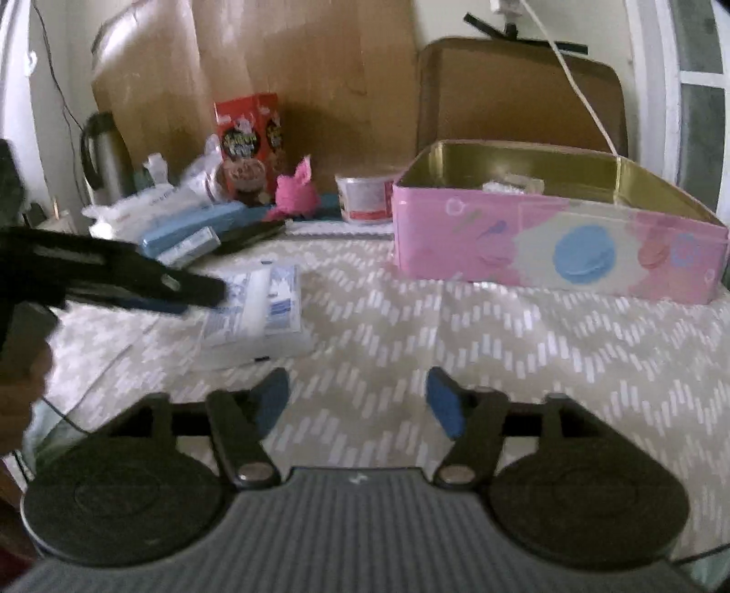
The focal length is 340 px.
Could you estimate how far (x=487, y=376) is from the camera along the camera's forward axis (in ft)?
0.547

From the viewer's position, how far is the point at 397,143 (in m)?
0.529

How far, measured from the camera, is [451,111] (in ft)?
1.531

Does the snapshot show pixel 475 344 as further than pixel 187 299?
Yes

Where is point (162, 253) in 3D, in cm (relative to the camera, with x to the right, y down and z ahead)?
(-22.5, -4.6, 34.7)

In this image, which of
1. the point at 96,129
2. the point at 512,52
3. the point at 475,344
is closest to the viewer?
the point at 475,344

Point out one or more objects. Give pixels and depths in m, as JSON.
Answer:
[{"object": "white tub", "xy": [362, 198], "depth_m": 0.360}, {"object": "large tissue pack", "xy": [146, 205], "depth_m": 0.390}, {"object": "steel jug", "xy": [102, 155], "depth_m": 0.506}, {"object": "pink tin box", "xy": [556, 219], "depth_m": 0.196}, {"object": "red cereal bag", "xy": [248, 146], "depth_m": 0.479}, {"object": "blue case", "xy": [191, 226], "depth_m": 0.359}]

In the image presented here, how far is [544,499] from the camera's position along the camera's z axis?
4.5 centimetres

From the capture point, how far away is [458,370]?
0.174 metres

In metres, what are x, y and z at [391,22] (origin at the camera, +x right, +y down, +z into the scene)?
(0.054, -0.433, 0.416)

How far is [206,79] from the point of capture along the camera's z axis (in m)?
0.522

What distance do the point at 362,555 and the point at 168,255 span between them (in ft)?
1.192

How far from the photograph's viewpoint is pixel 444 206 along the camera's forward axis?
0.730 feet

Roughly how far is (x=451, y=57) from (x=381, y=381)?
496 millimetres

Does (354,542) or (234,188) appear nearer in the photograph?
(354,542)

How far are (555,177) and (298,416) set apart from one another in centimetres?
48.0

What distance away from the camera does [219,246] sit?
1.115 ft

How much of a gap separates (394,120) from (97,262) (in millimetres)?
508
